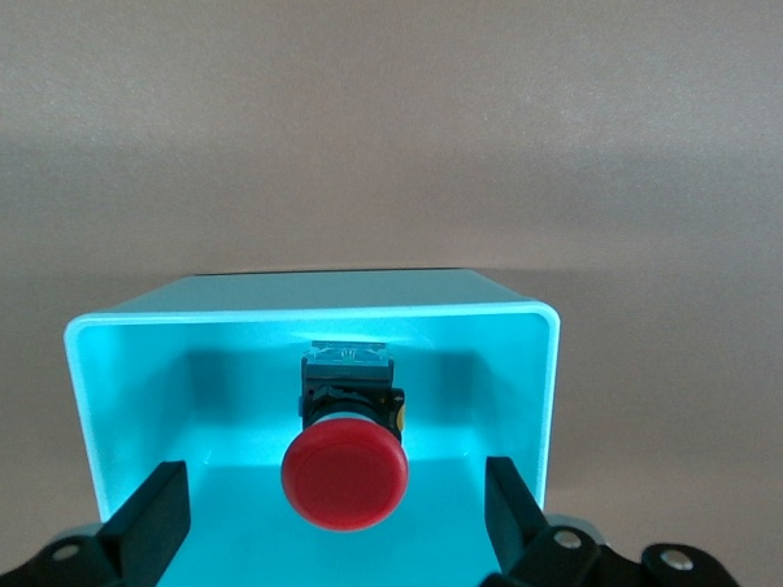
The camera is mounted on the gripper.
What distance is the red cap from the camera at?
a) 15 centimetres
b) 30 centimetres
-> a
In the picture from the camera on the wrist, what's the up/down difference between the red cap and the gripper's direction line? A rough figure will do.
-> 1 centimetre up
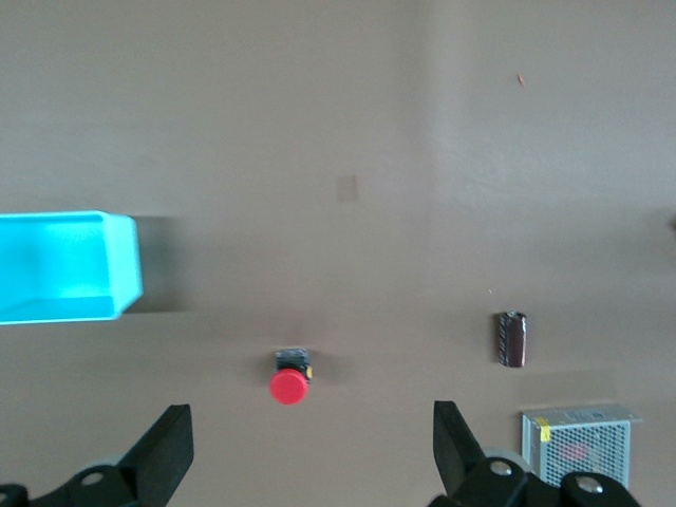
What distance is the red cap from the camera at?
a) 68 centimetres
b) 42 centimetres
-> b
